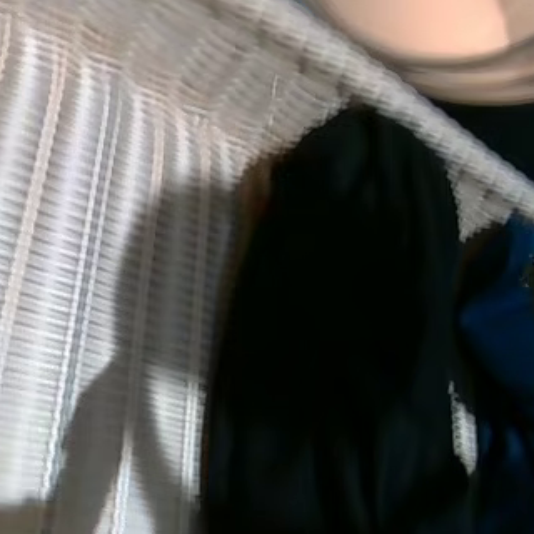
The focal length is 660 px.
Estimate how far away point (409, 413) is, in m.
0.224
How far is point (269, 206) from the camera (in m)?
0.270
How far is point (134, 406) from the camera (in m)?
0.217
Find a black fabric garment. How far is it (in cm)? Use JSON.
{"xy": [336, 481], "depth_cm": 21.5}
